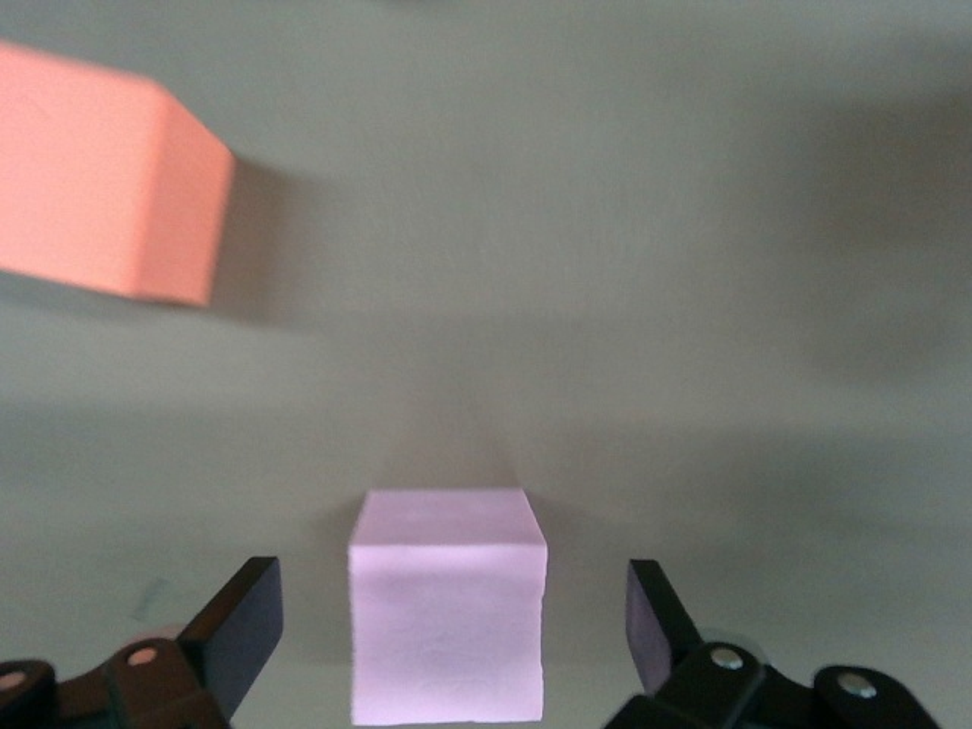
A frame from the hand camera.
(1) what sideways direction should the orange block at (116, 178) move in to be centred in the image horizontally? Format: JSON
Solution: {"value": "right"}
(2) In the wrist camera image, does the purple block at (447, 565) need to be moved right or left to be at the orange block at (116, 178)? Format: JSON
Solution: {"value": "left"}
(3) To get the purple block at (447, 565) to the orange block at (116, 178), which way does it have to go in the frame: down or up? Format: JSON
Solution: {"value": "up"}
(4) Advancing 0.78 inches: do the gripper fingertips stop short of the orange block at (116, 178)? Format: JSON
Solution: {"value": false}
